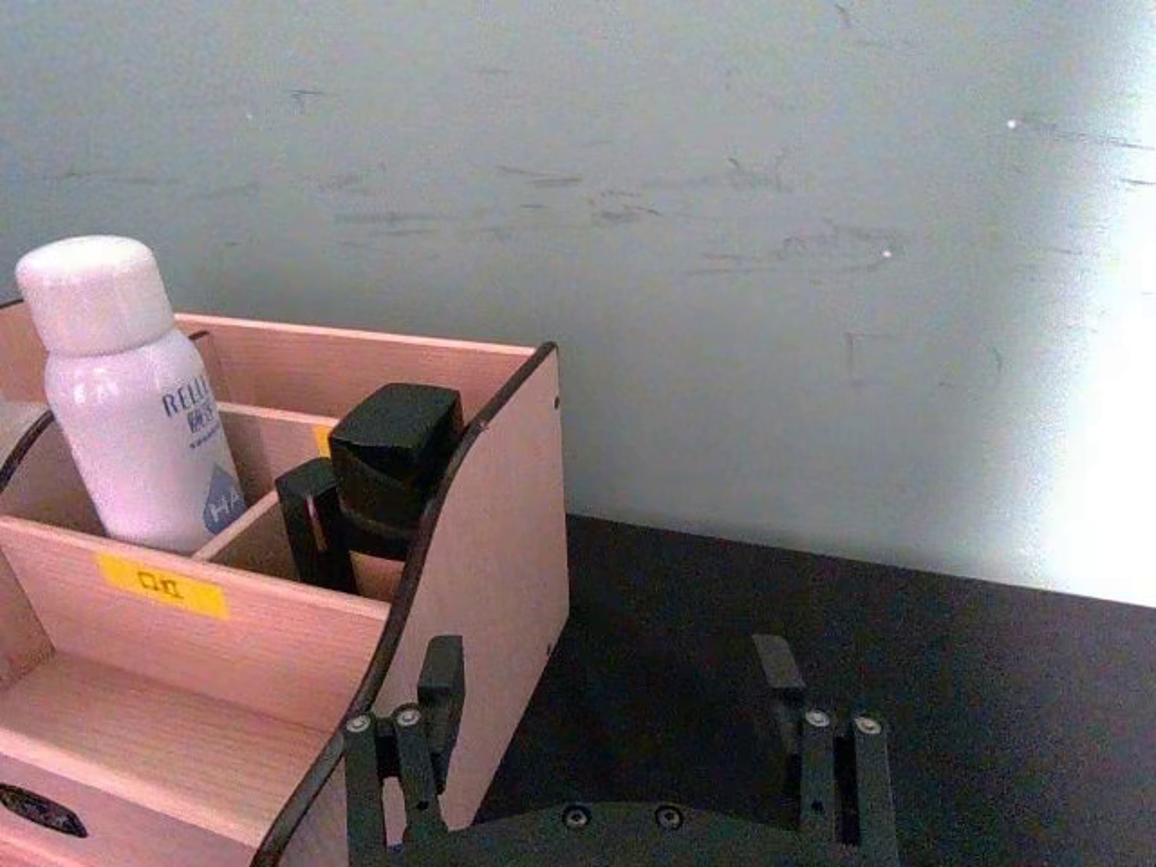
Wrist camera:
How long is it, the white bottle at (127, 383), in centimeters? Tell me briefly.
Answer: Estimated 10.2 centimetres.
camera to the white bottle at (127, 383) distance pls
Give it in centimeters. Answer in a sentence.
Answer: Its depth is about 21.0 centimetres.
